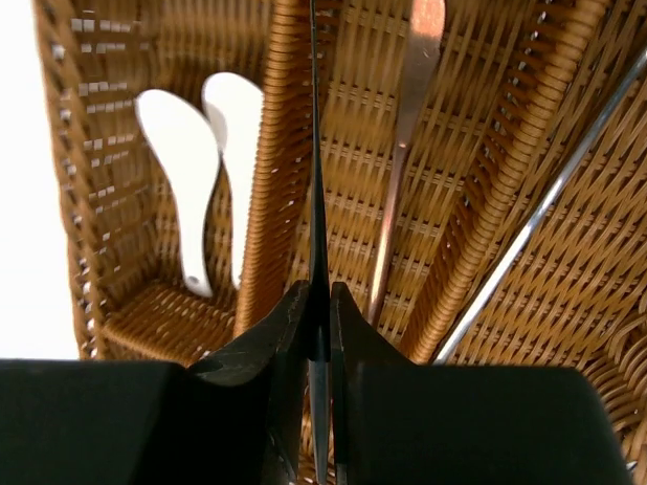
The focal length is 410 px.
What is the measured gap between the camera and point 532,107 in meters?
0.122

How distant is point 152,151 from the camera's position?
23.3 centimetres

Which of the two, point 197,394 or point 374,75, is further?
point 374,75

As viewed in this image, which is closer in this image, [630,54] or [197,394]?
[197,394]

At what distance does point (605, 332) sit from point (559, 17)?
0.154 m

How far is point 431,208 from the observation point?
204 millimetres

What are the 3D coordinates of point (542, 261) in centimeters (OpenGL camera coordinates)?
(10.6, -0.9, -19.5)

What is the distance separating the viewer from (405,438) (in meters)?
0.030

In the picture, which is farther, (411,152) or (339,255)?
(339,255)

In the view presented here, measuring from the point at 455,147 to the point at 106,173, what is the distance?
0.567 ft

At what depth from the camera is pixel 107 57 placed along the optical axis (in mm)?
185

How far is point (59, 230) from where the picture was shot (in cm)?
31.1

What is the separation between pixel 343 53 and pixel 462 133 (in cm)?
6.4

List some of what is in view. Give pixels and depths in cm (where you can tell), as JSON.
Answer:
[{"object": "white spoons", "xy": [186, 148], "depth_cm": 21.0}, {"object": "stick", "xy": [552, 196], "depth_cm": 17.4}, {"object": "wicker divider", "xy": [275, 179], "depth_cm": 17.1}, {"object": "slim knife", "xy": [314, 148]}]

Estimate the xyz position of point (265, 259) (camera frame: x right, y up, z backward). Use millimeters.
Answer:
(-28, -8, -197)

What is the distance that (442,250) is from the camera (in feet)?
0.645

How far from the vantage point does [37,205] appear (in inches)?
12.08

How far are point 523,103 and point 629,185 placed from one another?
2.88 inches
